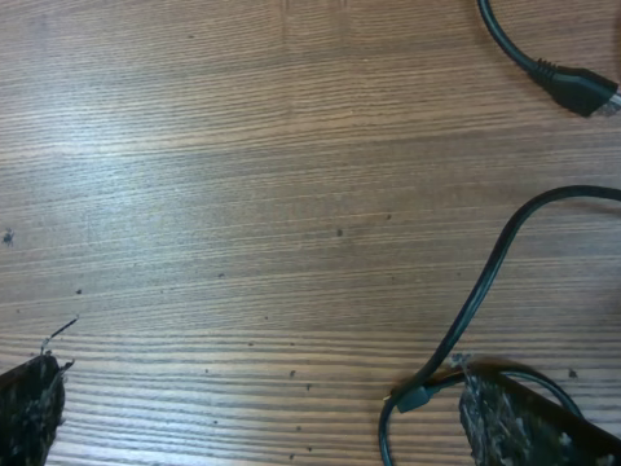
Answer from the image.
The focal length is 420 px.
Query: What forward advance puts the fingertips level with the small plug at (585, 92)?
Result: Approximately 7.2 in.
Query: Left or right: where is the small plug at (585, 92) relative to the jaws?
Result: Right.
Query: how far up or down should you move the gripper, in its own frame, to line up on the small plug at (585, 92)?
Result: Up: 1.6 in.
